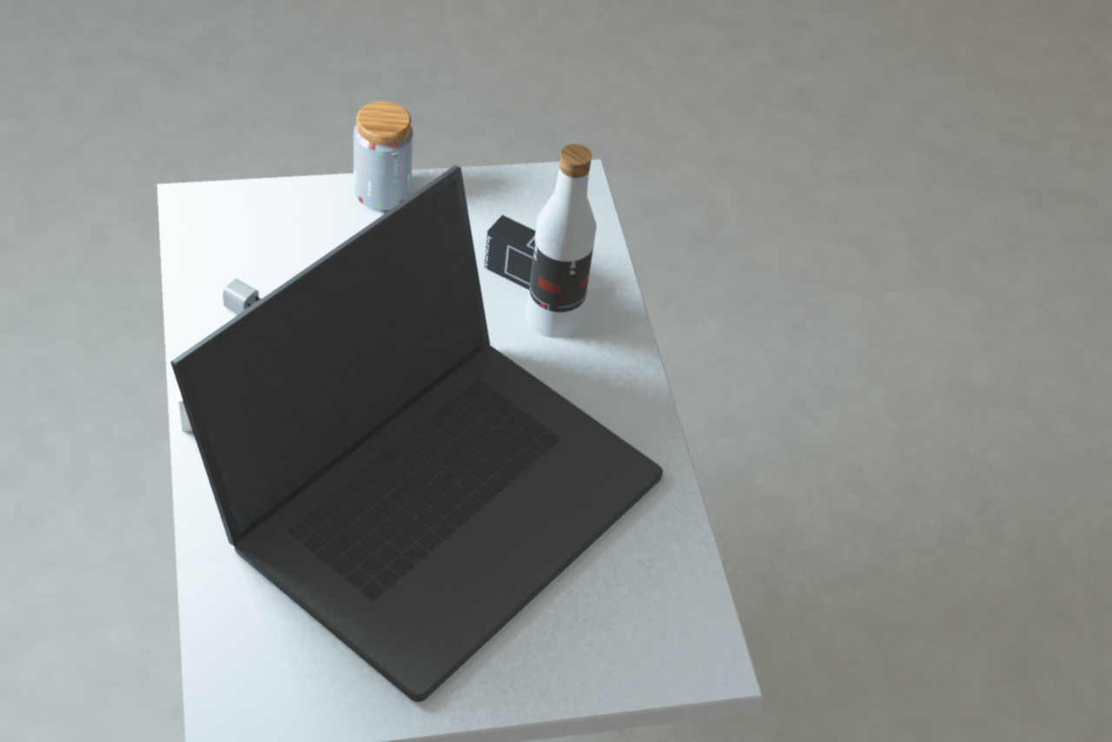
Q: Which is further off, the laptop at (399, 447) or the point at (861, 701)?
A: the point at (861, 701)
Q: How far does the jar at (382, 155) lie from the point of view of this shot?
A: approx. 5.9 ft
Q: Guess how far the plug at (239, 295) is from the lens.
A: approx. 5.6 ft
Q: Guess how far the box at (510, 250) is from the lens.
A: approx. 5.8 ft
